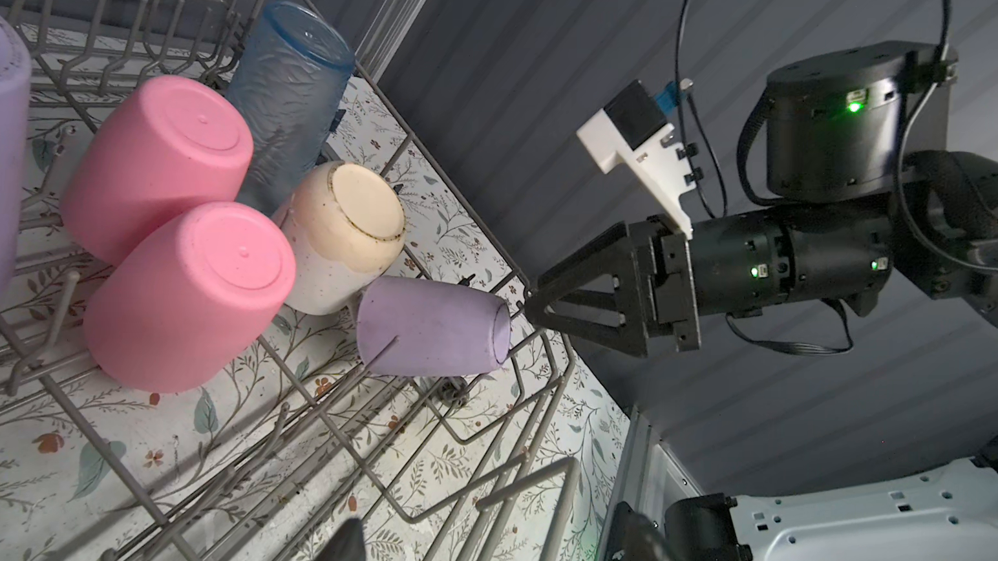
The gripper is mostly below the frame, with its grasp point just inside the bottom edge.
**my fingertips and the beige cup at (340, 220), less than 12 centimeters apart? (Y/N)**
N

